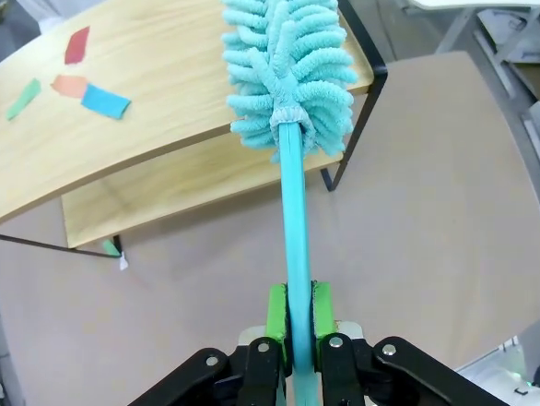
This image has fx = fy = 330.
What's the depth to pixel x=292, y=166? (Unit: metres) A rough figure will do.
approximately 0.14 m
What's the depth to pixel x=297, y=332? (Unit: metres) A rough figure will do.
approximately 0.13 m
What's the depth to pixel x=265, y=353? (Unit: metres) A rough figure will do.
approximately 0.10 m
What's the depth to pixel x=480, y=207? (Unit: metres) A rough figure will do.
approximately 0.55 m
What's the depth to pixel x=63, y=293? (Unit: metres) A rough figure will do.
approximately 0.57 m
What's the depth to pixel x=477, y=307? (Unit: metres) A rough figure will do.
approximately 0.51 m
